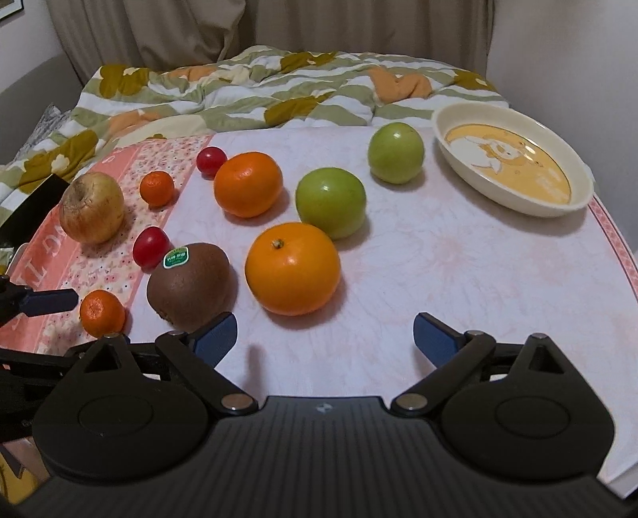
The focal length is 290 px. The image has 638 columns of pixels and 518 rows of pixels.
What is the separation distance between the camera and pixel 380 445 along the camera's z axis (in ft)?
0.14

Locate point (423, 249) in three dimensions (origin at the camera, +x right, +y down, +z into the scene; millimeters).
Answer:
(76, 3, 217)

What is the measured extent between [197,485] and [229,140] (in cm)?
35.2

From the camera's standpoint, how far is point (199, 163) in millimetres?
276

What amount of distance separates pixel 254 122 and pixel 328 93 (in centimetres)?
24.9

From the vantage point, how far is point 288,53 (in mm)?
1067

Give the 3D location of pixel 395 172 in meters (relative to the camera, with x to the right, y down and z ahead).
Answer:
(0.062, -0.062, 0.246)

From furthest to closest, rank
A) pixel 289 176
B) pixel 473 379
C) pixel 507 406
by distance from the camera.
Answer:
pixel 289 176 → pixel 473 379 → pixel 507 406

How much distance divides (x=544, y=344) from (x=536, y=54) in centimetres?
116.1

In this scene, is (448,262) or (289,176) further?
(289,176)

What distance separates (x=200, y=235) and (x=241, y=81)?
899mm

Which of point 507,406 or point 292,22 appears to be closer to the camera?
point 507,406

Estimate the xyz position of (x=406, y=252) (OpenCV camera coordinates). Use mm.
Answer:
(62, 5, 217)

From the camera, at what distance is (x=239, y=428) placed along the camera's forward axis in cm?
4.8

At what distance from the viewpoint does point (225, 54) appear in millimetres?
1111

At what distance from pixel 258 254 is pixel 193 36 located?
1393mm

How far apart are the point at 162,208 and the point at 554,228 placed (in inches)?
15.12

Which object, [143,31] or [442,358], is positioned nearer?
[442,358]

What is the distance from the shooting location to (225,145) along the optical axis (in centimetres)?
32.3

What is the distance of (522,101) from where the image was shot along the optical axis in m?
0.86

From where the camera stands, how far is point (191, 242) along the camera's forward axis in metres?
0.23

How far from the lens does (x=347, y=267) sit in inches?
8.27

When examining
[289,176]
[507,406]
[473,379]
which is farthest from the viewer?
[289,176]
